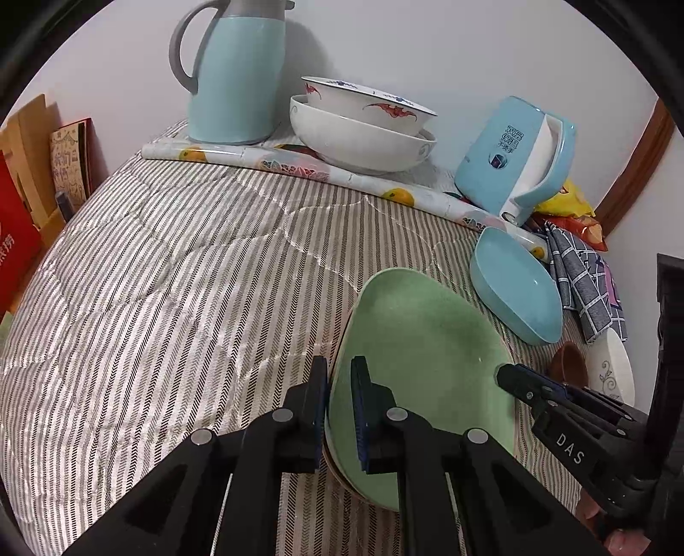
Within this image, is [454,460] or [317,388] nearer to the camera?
[454,460]

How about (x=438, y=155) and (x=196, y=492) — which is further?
(x=438, y=155)

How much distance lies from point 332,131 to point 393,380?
23.5 centimetres

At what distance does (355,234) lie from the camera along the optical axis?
24.2 cm

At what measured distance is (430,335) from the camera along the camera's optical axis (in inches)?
6.57

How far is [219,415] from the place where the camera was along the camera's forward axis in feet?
0.42

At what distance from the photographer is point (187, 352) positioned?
0.14 metres

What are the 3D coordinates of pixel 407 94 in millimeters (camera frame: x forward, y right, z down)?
(324, 113, -334)

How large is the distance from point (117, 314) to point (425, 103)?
19.48 inches

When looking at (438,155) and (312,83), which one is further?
(438,155)

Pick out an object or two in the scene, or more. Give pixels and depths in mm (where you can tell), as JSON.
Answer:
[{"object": "green plate", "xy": [421, 364], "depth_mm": 158}, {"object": "light blue thermos jug", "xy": [237, 71]}, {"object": "blue plate", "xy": [515, 284], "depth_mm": 268}]

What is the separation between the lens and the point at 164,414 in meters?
0.12

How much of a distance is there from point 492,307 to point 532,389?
0.11 meters

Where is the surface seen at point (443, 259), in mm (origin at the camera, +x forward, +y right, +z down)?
(257, 110, -40)

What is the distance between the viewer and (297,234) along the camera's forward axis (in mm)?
223

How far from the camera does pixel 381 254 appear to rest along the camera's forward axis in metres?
0.24

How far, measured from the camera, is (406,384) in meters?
0.15

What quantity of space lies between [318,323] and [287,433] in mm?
113
